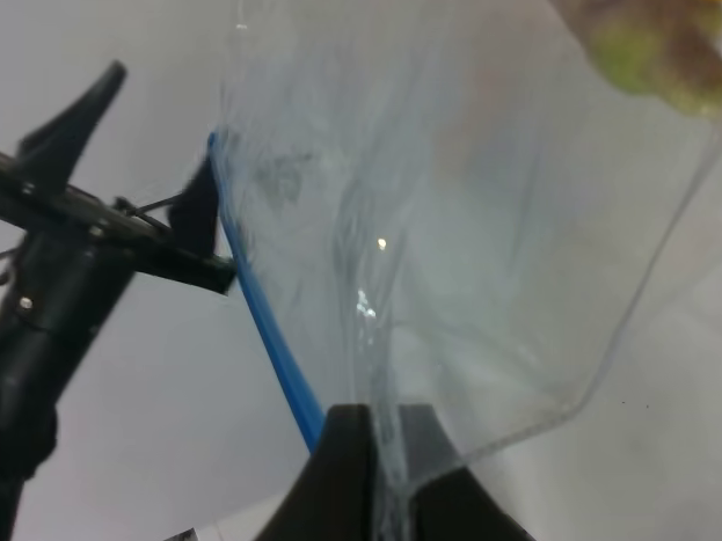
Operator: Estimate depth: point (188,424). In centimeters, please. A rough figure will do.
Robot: 50 centimeters
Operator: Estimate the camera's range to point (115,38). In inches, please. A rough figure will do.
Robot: 17 inches
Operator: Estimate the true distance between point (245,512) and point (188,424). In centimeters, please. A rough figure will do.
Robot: 8 centimeters
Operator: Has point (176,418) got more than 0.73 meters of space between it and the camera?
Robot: No
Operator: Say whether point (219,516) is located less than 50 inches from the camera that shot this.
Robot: Yes
